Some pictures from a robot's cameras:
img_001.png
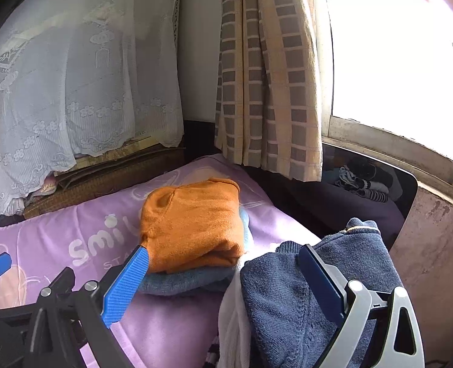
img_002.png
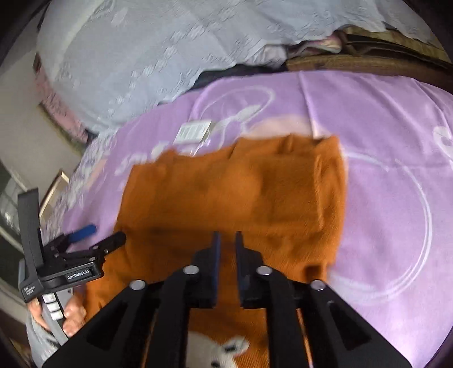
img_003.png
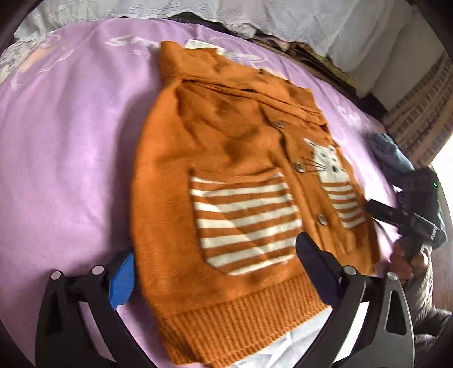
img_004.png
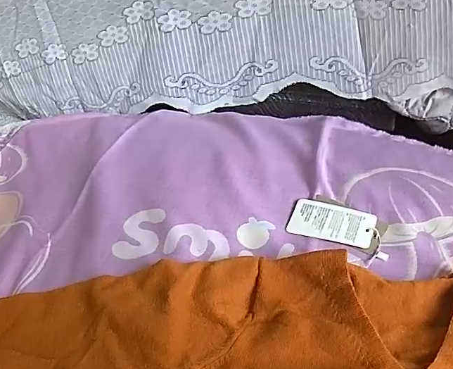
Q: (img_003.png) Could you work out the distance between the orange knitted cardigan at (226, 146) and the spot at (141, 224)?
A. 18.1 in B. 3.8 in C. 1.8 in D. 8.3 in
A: B
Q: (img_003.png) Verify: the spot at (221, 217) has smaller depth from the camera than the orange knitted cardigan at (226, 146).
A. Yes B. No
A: A
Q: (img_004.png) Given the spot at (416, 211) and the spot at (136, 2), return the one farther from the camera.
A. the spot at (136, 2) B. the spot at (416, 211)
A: A
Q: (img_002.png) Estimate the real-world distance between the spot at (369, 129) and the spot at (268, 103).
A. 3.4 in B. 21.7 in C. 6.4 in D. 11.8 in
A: C
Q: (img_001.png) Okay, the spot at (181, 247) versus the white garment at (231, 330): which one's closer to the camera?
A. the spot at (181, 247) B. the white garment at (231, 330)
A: B
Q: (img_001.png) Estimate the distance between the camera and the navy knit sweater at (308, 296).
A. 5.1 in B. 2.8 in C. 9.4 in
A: A
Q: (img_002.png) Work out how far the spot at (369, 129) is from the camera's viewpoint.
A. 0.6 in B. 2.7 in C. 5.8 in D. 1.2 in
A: C
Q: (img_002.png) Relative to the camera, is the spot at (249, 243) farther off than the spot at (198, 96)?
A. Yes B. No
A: B
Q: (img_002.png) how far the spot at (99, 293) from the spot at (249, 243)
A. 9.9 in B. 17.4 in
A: A
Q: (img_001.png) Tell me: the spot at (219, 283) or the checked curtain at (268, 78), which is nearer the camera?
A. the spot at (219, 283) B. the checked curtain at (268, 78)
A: A
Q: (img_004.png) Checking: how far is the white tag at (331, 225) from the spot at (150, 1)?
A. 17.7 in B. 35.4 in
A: A
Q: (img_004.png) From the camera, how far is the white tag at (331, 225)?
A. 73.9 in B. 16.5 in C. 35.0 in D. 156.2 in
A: B
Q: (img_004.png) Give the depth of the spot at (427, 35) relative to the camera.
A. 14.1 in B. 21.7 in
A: B
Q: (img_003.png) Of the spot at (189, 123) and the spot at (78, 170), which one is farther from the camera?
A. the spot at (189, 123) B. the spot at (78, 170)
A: A
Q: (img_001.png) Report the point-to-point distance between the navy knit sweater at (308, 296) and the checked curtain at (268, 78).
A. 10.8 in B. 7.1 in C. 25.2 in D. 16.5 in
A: D
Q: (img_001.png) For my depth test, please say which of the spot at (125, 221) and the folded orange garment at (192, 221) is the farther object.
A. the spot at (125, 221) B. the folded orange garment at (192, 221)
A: A
